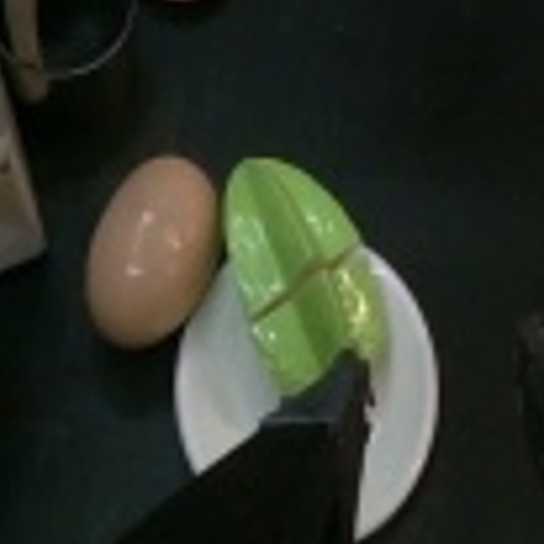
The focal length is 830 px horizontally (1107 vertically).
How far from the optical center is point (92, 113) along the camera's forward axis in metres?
0.369

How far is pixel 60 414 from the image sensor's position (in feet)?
1.066

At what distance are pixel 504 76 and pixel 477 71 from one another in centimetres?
1.4

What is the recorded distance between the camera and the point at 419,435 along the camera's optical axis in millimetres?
314

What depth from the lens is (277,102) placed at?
1.248 feet

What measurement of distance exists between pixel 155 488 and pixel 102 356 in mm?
45

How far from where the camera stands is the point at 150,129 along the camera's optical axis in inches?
14.73

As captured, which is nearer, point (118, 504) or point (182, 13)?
point (118, 504)

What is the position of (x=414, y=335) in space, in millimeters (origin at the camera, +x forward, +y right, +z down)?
(333, 58, 19)

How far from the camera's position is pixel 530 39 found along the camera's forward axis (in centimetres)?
40.3

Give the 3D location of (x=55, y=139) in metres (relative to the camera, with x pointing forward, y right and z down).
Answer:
(0.368, -0.089, -0.042)

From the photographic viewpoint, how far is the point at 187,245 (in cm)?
31.7

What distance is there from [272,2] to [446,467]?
7.41 inches

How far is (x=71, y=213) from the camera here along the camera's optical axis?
35.6 centimetres

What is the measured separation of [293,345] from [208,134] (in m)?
0.104

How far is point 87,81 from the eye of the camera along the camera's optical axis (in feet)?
1.174

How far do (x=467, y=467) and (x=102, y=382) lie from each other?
142 millimetres

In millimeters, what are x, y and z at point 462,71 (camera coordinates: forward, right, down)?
(392, 92, -73)

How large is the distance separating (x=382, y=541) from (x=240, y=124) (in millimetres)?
152
